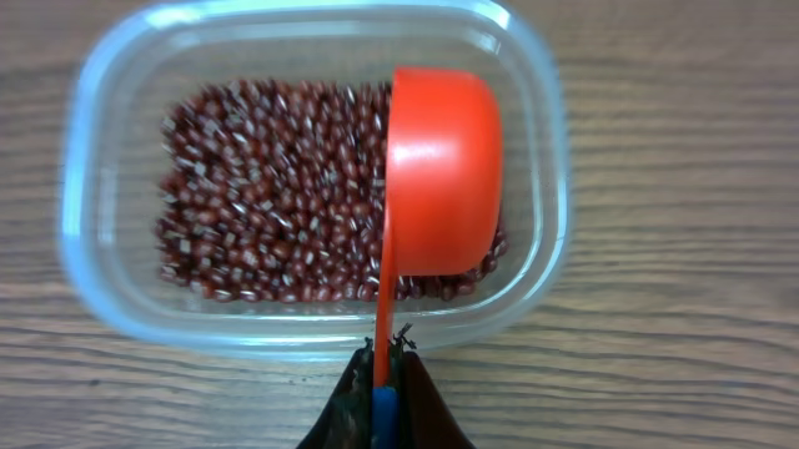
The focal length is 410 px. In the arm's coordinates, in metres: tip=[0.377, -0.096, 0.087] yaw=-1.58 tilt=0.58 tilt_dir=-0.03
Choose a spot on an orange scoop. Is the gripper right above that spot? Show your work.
Orange scoop: at (445, 124)
Spot straight below the gripper: (394, 329)
Gap right in the image: about 0.012 m
Gap up in the image: about 0.059 m
Image right, in the arm's axes = (cos(yaw), sin(yaw)) = (cos(-1.58), sin(-1.58)) = (-0.009, -1.000)
Image up, in the arm's axes = (-sin(yaw), cos(yaw)) = (1.000, -0.009)
Move = gap right * image right + gap up * image up = 0.012 * (-0.009, -1.000) + 0.059 * (1.000, -0.009) = (0.059, -0.013) m
New position = tip + move = (0.377, -0.096) + (0.059, -0.013) = (0.436, -0.109) m
Distance to move = sqrt(0.059^2 + (-0.013)^2) = 0.060 m
Lined up (within 0.02 m)? 0.060 >= 0.02, so no
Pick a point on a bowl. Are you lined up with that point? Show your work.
Bowl: at (181, 45)
Spot straight below the gripper: (394, 329)
Gap right in the image: about -0.112 m
Gap up in the image: about 0.144 m
Image right, in the arm's axes = (cos(yaw), sin(yaw)) = (cos(-1.58), sin(-1.58)) = (-0.009, -1.000)
Image up, in the arm's axes = (-sin(yaw), cos(yaw)) = (1.000, -0.009)
Move = gap right * image right + gap up * image up = -0.112 * (-0.009, -1.000) + 0.144 * (1.000, -0.009) = (0.145, 0.111) m
New position = tip + move = (0.377, -0.096) + (0.145, 0.111) = (0.522, 0.015) m
Distance to move = sqrt(0.145^2 + 0.111^2) = 0.183 m
Lined up (within 0.02 m)? 0.183 >= 0.02, so no
